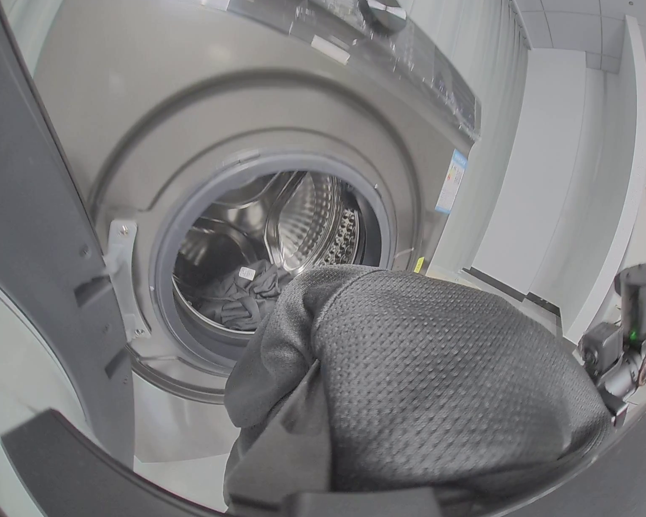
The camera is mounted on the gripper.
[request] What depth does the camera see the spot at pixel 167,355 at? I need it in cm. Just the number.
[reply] 23.2
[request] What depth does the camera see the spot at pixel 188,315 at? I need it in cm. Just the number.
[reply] 27.5
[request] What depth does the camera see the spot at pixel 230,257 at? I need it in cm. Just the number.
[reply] 49.8
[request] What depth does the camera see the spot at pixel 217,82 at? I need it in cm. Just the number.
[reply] 13.3
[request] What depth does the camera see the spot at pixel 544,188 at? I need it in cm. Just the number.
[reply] 150.8
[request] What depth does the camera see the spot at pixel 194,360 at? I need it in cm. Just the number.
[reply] 25.5
